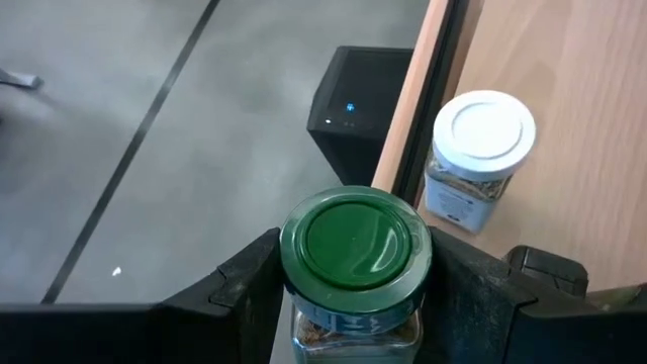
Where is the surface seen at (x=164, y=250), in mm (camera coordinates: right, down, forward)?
(-693, 282, 1395)

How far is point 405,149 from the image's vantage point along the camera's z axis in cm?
29.1

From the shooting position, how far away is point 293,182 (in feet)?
4.34

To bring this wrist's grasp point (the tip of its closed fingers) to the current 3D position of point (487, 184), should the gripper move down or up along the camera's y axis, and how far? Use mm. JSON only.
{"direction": "up", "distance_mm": 19}

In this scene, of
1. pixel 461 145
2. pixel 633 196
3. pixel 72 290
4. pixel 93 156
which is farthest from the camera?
pixel 93 156

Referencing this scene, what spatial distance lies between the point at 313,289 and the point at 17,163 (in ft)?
8.71

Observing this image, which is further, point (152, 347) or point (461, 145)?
point (461, 145)

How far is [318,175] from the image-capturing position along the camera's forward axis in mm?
1301

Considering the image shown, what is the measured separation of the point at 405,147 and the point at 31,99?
2.84 metres

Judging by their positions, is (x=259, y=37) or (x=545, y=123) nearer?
(x=545, y=123)

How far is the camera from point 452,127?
0.16m

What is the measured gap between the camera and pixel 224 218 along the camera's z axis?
1.36 m

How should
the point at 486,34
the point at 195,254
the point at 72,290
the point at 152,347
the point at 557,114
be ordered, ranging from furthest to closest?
the point at 72,290 → the point at 195,254 → the point at 486,34 → the point at 557,114 → the point at 152,347

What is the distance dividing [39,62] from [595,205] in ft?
10.48

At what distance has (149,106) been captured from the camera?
70.08 inches

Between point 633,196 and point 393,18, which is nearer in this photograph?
point 633,196

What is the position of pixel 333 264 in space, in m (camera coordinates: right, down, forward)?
(0.002, 0.020, 0.084)

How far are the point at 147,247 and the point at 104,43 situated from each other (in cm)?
157.4

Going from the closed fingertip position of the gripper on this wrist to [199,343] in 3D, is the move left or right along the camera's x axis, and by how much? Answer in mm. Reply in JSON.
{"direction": "left", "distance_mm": 26}

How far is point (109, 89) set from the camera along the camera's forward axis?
1956 millimetres

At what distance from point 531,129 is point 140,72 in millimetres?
2234

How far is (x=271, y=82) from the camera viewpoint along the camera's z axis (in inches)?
61.55

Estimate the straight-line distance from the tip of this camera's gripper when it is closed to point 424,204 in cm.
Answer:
15.9

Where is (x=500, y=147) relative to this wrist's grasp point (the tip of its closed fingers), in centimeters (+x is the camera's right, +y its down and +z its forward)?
(6.8, -3.6, 3.5)

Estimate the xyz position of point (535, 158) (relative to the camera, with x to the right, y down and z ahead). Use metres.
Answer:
(0.156, -0.020, 0.242)

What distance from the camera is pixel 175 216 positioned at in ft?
4.74

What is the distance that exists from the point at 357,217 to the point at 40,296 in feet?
6.68
